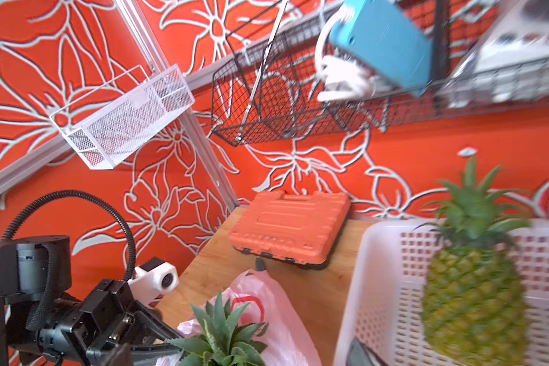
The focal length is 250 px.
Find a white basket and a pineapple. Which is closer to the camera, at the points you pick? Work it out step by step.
White basket: pixel (110, 134), depth ≈ 48.4 cm
Pineapple: pixel (474, 319), depth ≈ 29.4 cm
Comparison: 29.4 < 48.4
Closer to the camera: pineapple
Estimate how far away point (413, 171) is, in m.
0.480
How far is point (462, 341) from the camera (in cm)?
30.8
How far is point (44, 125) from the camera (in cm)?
52.9
